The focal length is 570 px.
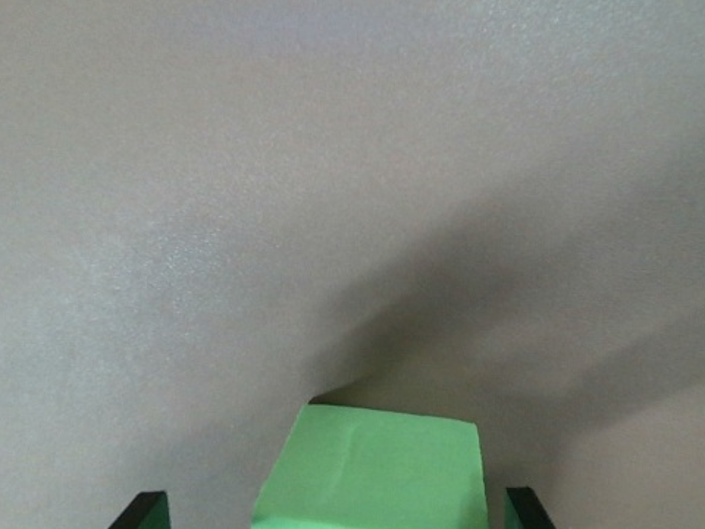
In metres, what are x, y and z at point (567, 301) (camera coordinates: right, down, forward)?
(0.066, 0.012, 0.172)

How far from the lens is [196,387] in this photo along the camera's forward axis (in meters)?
0.202

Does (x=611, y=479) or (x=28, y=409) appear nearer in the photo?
(x=611, y=479)

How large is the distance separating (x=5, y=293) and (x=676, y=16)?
0.230 metres

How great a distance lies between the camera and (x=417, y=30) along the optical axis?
16.1cm

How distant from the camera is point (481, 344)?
18.0cm

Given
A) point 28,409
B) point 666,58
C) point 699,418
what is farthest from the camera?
point 28,409

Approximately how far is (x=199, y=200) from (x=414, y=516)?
11.5 cm

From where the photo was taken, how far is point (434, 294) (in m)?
0.179

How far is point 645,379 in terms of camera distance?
173 mm

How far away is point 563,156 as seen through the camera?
162 millimetres

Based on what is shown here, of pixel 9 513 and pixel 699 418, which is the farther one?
pixel 9 513

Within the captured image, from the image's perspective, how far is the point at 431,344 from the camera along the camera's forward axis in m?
0.183

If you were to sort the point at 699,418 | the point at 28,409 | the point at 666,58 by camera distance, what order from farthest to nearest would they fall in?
the point at 28,409, the point at 699,418, the point at 666,58

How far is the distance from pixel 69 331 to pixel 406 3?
15.7 centimetres

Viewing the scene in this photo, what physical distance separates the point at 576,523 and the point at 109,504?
0.176 m

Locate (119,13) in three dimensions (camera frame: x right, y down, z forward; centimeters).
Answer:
(-6.9, -7.4, 17.5)

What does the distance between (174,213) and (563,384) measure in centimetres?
13.7

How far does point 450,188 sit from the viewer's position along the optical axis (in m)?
0.170

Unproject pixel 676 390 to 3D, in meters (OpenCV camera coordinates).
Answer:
(0.102, 0.040, 0.173)

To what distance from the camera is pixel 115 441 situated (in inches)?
8.43

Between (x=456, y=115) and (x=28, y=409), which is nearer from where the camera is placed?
(x=456, y=115)

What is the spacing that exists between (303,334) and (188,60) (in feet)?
0.300
